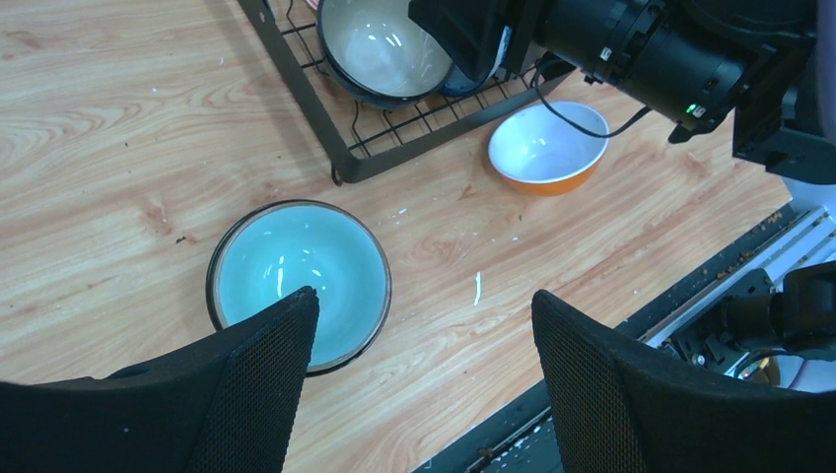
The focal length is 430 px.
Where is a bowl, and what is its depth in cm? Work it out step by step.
Location: (297, 245)
Endpoints: (221, 240), (384, 321)
Apparent size = √((384 - 221)² + (321 - 240)²) = 182 px
Actual size ≈ 12.7 cm
Depth = focal length · actual size / apparent size = 430 · 12.7 / 182 = 30.0 cm
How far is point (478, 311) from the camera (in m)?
0.42
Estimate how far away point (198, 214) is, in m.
0.36
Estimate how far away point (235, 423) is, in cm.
8.5
